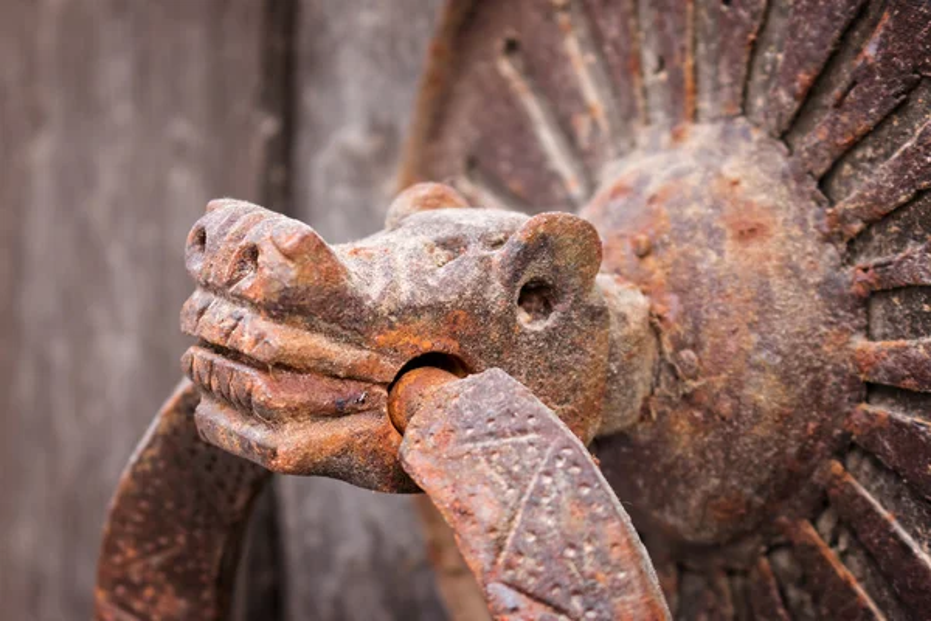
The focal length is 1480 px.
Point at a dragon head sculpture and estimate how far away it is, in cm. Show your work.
Location: (401, 319)
Edges: (186, 333), (647, 309)
Size in pixels = √((647 − 186)² + (333 − 309)²) = 462 px
Actual size ≈ 6.5 cm
Distance from the camera = focal length × actual size / size in pixels = 1480 × 6.5 / 462 = 20.8 cm
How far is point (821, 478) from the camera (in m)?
0.244
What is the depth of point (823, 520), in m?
0.247
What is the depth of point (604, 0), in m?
0.281
